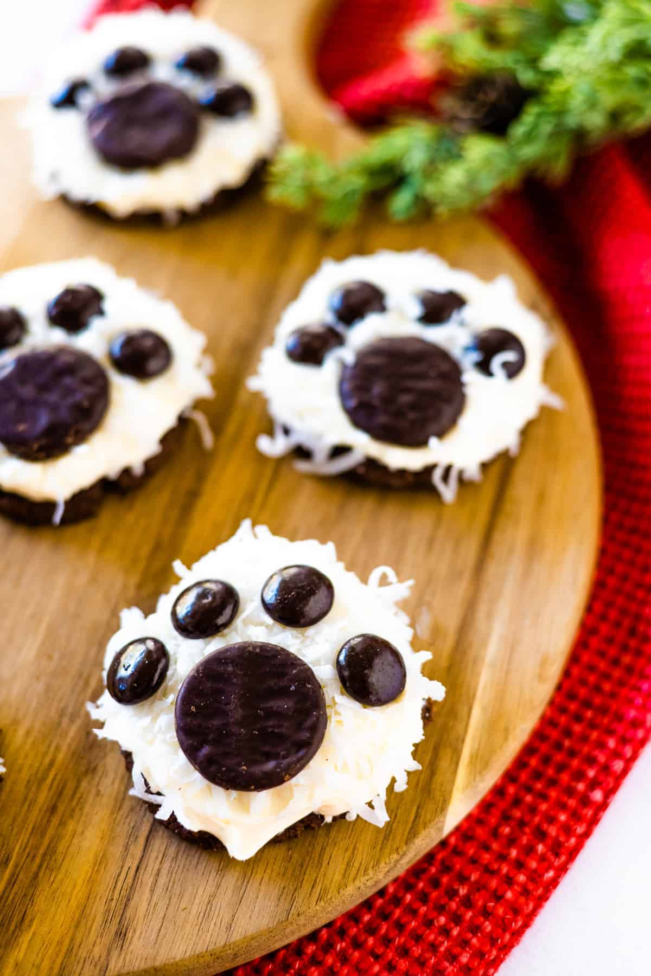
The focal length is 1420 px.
grip width for the polar bear paw cookie at pixel (267, 693): 7.7 centimetres.
the chocolate cookie base at pixel (214, 842) longest dimension: 7.3 centimetres.
width of the white frosting at pixel (349, 721) in scene: 8.1 centimetres.
the white frosting at pixel (349, 721) camera range: 35.1 centimetres.
